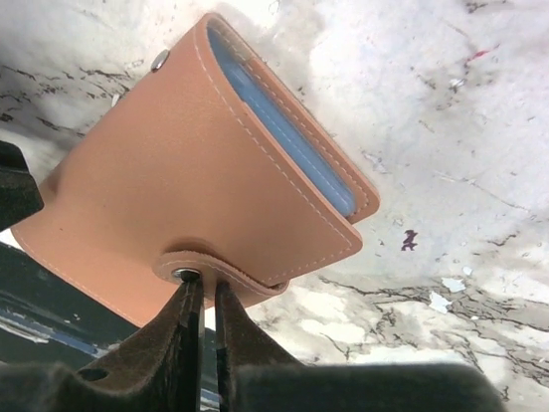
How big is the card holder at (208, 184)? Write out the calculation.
True size ≈ 7.8 cm
Edge pixels: (106, 116), (281, 292)
Size in the image = sqrt((281 - 106)^2 + (292 - 116)^2) = 248 px
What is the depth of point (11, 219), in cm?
12.6
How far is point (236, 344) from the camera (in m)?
0.090
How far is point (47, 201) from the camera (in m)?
0.139
